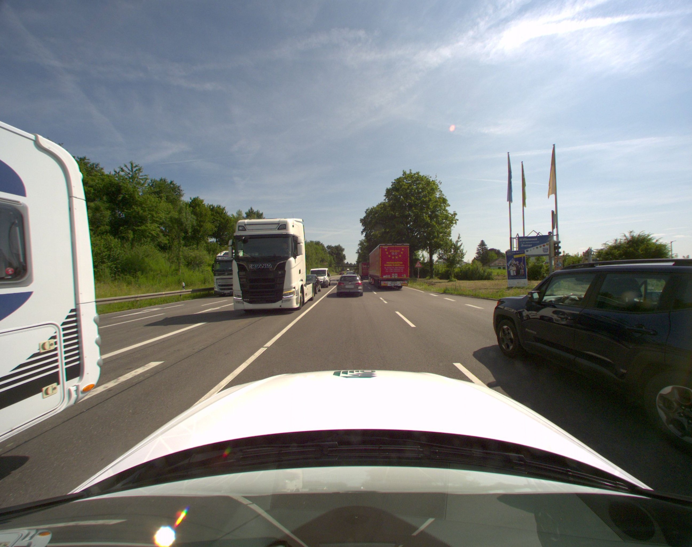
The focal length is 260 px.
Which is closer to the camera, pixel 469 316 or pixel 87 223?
pixel 87 223

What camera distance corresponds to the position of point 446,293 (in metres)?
18.3

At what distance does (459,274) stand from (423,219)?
56.5ft

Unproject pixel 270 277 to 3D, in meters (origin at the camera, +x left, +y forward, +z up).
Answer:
(2.98, 9.65, -0.21)

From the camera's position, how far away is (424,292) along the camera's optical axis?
64.9 feet

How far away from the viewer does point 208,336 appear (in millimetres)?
6520

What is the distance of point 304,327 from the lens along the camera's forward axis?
294 inches

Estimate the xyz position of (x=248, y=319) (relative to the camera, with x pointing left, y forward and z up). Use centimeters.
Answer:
(358, 905, -162)

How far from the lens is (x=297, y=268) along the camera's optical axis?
10.5 m

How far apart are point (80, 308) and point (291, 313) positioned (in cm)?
793

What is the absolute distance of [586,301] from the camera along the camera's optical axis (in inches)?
135

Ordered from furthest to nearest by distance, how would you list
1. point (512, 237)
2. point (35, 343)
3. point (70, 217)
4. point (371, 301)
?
1. point (512, 237)
2. point (371, 301)
3. point (70, 217)
4. point (35, 343)

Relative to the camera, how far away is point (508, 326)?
4684 millimetres

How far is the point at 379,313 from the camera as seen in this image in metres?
9.76

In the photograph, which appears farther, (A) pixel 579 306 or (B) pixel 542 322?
(B) pixel 542 322

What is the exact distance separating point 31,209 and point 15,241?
265mm

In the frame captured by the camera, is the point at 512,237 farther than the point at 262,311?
Yes

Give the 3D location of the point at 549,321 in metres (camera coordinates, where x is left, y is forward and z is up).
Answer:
(-2.81, 3.67, -0.70)

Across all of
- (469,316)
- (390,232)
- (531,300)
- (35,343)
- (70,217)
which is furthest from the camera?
(390,232)

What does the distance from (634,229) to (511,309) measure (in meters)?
36.0

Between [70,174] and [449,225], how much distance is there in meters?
47.6

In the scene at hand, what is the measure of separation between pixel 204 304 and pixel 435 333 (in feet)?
47.7

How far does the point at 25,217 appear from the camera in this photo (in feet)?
6.60
